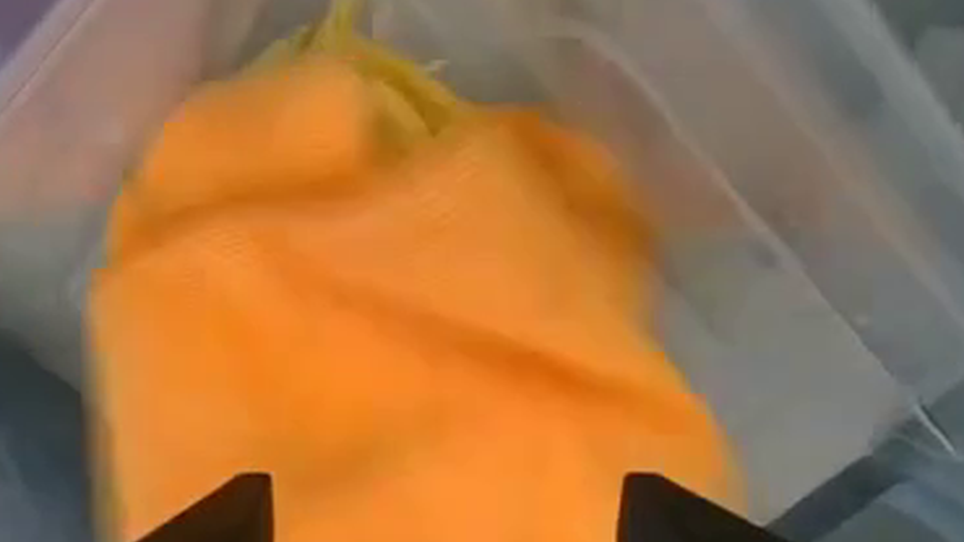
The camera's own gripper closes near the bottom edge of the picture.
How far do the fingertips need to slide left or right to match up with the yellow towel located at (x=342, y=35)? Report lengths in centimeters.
left: 2.1 centimetres

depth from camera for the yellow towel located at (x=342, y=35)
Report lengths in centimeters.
24.1 centimetres

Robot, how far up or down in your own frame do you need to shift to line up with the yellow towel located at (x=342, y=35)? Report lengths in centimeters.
up: 6.3 centimetres

